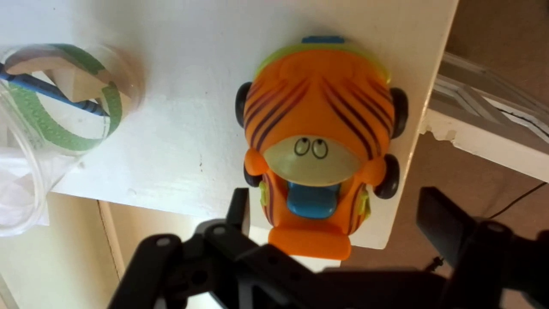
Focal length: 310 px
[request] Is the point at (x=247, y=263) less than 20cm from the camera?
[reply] yep
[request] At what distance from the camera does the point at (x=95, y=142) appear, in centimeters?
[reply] 20.1
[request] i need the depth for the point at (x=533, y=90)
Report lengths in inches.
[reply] 44.7
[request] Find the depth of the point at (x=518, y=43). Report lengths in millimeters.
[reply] 1078
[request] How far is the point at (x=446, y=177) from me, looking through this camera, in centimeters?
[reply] 135.4
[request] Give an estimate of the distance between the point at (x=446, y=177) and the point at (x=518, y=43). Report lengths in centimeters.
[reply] 56.0
